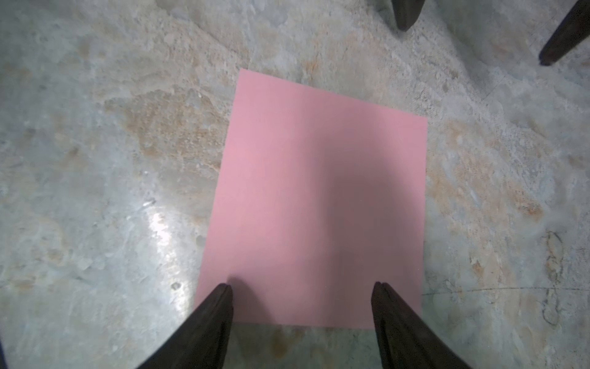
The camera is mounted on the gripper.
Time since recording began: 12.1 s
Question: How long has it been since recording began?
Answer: It has been 12.1 s since recording began.

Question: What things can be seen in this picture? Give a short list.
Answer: pink square sheet, stone-look floor, gripper fingers, dark leg-like pieces

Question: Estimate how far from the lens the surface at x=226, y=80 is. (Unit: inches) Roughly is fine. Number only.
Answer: 5

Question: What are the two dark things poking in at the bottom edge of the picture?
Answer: the gripper's fingers

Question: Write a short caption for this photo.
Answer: Gripper over a flat pink square

